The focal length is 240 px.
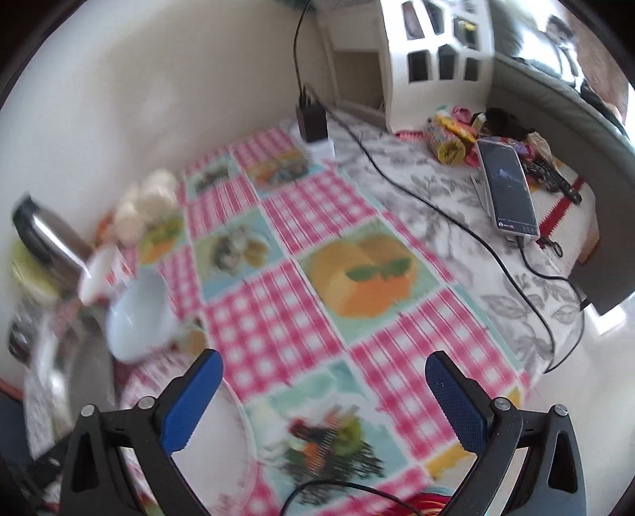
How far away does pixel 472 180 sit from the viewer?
315 millimetres

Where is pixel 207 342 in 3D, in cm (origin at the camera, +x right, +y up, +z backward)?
(-12.7, -7.0, -24.4)

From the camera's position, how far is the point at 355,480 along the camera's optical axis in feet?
0.500

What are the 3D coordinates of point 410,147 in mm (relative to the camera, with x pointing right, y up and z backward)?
(158, 236, -370)

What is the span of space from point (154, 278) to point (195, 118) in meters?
0.453

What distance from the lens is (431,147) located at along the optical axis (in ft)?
1.175

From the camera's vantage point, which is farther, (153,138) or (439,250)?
(153,138)

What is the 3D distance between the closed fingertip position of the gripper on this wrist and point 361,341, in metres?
0.099

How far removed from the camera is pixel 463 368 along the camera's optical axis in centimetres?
18.6

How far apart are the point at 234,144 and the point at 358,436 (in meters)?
0.600

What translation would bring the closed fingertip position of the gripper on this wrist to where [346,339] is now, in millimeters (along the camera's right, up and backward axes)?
(22, -19, -93)

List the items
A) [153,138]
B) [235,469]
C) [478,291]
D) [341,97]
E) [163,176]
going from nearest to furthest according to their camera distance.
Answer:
[235,469] < [478,291] < [163,176] < [153,138] < [341,97]

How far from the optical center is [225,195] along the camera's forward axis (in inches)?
14.70

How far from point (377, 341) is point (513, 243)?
22.1 cm

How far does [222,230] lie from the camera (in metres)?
0.331

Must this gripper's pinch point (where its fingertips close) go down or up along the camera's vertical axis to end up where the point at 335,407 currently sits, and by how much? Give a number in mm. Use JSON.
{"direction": "down", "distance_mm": 74}

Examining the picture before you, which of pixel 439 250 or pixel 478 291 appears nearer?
pixel 478 291

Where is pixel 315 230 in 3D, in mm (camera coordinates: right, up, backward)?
(-8, 61, -299)

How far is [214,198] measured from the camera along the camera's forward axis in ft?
1.236

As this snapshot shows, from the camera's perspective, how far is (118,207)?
34.5cm

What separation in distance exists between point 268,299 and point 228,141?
1.651ft

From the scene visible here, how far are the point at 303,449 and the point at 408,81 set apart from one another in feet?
1.873

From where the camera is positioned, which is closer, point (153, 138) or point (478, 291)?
point (478, 291)

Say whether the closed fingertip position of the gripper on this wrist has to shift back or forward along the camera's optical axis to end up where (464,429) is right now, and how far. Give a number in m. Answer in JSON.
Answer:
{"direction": "back", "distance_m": 0.066}

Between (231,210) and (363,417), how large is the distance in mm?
331

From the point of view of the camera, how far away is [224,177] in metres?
0.416

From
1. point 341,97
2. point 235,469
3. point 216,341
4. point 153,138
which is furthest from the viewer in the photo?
point 341,97
